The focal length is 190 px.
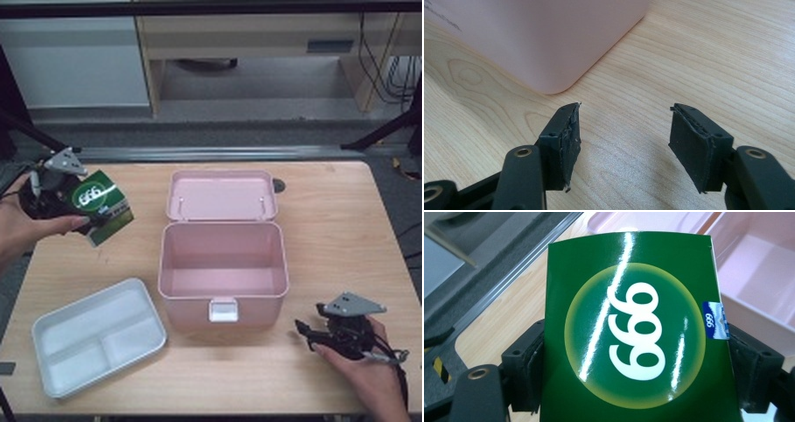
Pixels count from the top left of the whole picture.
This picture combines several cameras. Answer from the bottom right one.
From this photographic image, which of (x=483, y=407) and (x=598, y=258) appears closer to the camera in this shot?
(x=483, y=407)

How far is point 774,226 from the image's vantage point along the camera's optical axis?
300 millimetres

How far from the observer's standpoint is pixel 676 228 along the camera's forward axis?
0.923 feet

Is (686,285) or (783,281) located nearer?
(686,285)

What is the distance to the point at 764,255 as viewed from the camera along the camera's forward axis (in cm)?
32.3

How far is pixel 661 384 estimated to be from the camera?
0.233 feet

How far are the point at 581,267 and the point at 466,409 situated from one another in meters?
0.06

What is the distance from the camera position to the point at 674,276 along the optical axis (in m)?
0.08

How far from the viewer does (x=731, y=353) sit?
0.07 metres

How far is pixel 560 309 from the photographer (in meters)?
0.08

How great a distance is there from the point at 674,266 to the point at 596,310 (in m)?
0.04

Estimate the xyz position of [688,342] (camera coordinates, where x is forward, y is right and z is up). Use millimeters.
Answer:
(73, 31, -10)

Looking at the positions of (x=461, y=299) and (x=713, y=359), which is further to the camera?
(x=461, y=299)

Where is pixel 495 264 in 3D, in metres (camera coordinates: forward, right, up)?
(1.275, -0.774, 0.359)

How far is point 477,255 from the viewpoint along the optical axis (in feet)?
4.38

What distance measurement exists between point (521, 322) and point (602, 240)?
33.8 centimetres

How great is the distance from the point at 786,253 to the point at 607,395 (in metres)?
0.41
